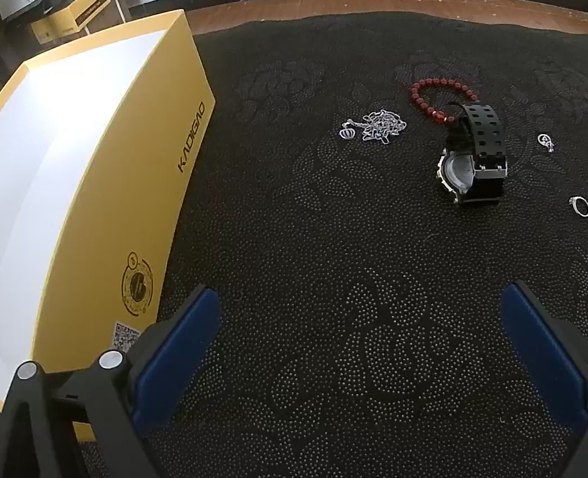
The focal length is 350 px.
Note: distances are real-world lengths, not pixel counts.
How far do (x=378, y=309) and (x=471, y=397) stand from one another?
0.275 ft

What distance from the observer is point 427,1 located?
44.60 inches

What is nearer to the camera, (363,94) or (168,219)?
(168,219)

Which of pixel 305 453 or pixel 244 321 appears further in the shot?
pixel 244 321

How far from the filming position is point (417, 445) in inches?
6.73

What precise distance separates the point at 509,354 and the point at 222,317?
189 mm

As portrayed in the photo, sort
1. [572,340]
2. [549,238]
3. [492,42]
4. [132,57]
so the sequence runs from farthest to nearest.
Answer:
[492,42] → [132,57] → [549,238] → [572,340]

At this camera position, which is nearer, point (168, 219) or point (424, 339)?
point (424, 339)

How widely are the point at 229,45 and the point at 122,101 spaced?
0.25 metres

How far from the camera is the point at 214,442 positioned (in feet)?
0.63

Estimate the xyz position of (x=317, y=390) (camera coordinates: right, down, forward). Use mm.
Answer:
(11, 93, 198)

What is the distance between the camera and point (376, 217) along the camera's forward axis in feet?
0.80

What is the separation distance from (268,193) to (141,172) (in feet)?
0.33

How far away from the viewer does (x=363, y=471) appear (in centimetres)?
17.0

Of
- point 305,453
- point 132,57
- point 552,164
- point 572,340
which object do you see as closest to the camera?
point 572,340

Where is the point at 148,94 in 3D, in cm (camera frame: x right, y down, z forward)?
(-10.3, -9.2, 20.6)

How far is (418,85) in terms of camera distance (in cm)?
28.8

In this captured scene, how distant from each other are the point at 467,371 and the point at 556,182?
17.5 centimetres

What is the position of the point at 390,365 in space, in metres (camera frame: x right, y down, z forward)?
(0.056, 0.079, 0.197)

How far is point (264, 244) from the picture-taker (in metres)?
0.25

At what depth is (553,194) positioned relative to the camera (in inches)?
8.69

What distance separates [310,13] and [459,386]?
4.638ft

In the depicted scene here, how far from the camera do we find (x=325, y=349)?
0.685ft
